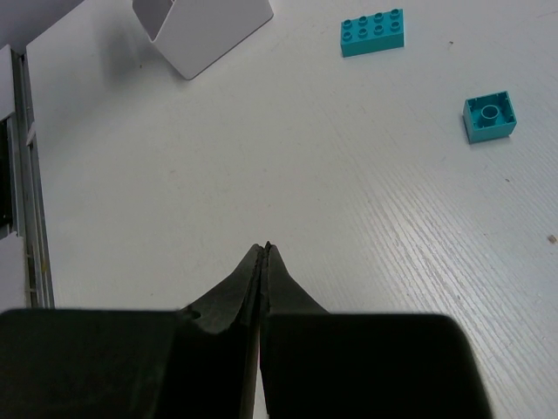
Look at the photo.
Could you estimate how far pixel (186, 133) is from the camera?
16.7 in
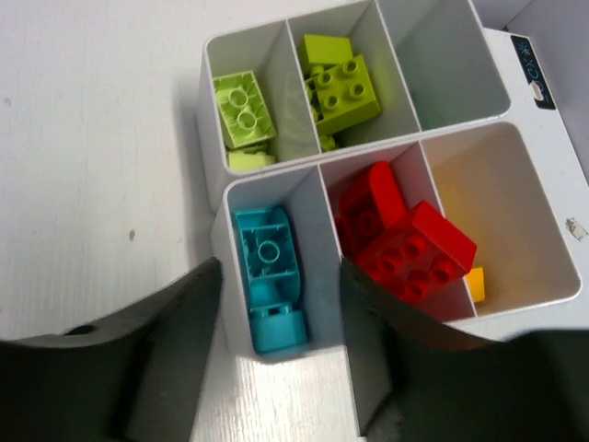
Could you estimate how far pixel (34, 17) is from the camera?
10.2 in
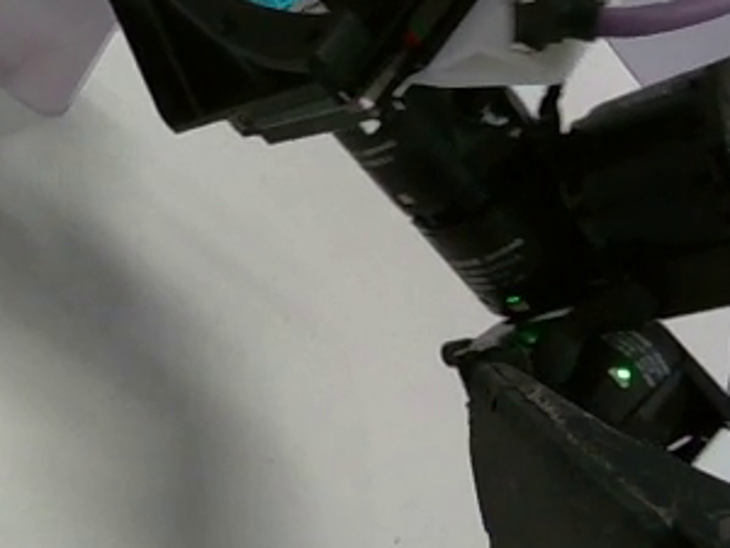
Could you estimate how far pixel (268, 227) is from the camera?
21.2 in
